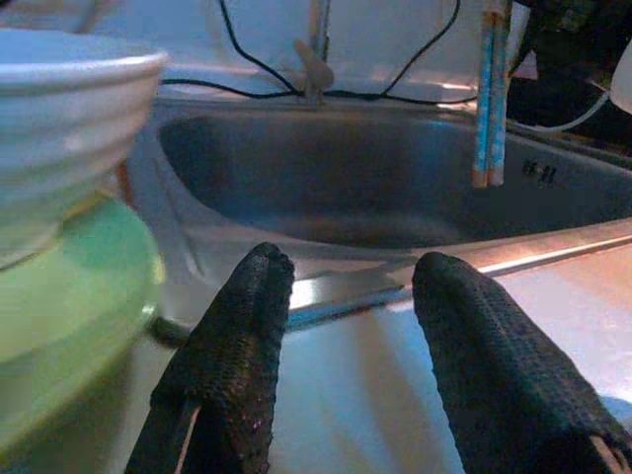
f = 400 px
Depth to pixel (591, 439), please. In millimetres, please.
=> Around 52 mm
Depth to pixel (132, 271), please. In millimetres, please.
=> Around 137 mm
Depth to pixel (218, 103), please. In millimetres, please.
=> Around 509 mm
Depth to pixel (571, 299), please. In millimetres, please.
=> Around 187 mm
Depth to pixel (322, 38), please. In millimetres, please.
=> Around 543 mm
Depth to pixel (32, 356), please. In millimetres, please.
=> Around 111 mm
